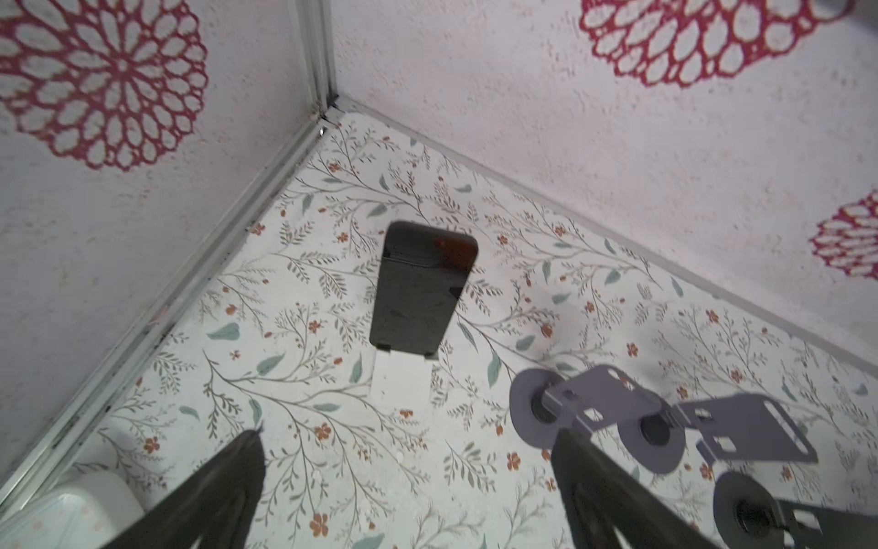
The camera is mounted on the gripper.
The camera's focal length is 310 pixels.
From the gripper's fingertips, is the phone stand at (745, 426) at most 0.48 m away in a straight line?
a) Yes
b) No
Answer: a)
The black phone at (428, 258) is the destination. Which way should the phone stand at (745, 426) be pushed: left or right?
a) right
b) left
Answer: b)
